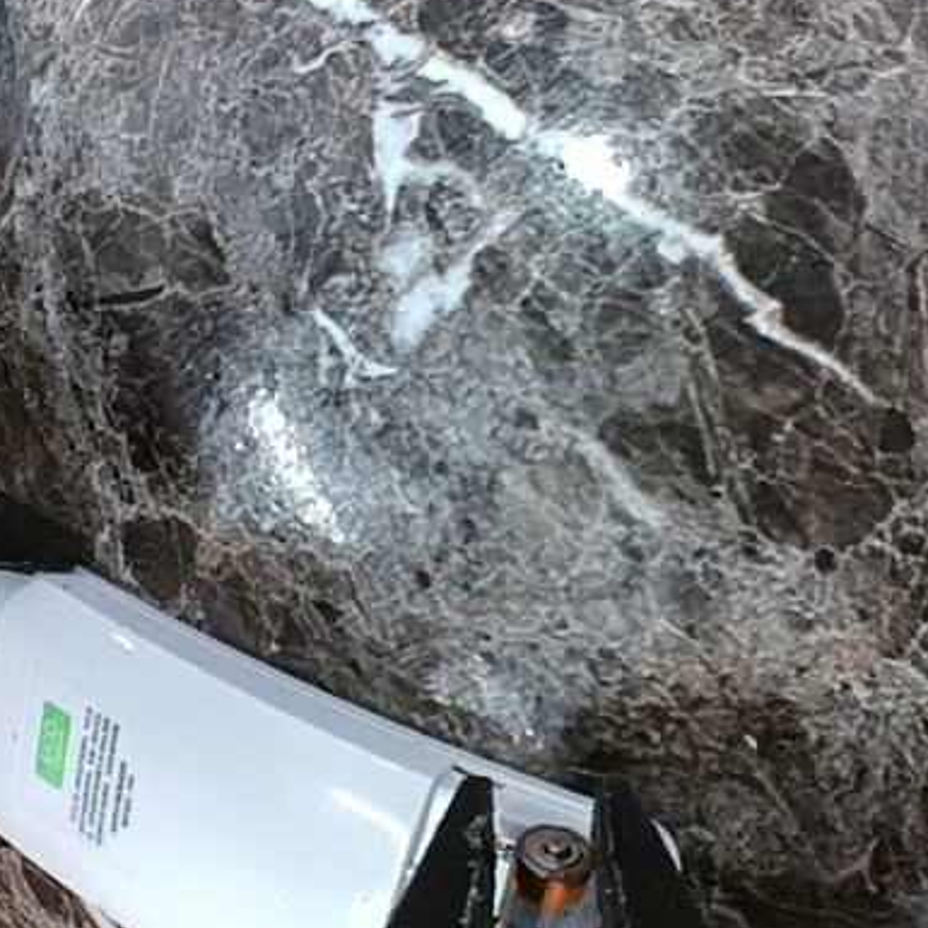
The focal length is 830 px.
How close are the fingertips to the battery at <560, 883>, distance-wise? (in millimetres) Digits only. 26
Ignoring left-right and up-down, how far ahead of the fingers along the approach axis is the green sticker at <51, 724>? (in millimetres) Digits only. 17
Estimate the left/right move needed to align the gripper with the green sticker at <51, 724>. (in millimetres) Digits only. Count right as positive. -83
